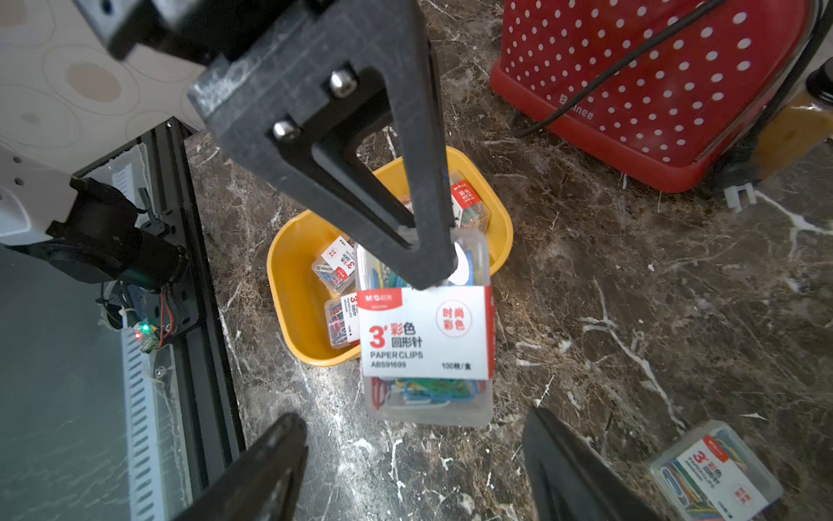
- What's the fingertip-to-target distance if the target is the red white-dotted toaster at column 654, row 90 (mm)? A rough figure will do. Return JSON.
- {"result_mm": 332}
